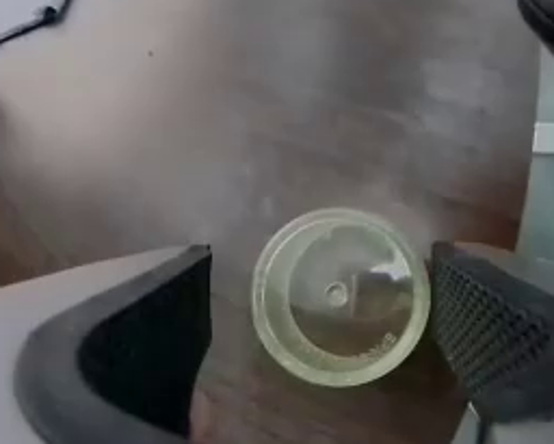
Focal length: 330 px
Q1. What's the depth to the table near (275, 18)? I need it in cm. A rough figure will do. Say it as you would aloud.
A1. Twenty-four centimetres.

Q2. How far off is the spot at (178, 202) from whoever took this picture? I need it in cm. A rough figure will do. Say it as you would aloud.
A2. Twenty-three centimetres.

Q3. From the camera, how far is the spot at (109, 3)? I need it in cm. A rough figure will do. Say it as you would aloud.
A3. Thirty-one centimetres.

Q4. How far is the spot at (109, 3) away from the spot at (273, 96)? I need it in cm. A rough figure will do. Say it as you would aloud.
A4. Twenty-seven centimetres.

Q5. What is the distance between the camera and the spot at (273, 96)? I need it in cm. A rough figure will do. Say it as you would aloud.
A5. Twenty-three centimetres.

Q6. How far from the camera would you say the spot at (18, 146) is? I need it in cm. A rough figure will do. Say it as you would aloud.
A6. Twenty-nine centimetres.

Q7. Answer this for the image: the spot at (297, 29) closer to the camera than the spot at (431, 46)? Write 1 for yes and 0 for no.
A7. 0

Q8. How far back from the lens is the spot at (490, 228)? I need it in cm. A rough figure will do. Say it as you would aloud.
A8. Eighteen centimetres.

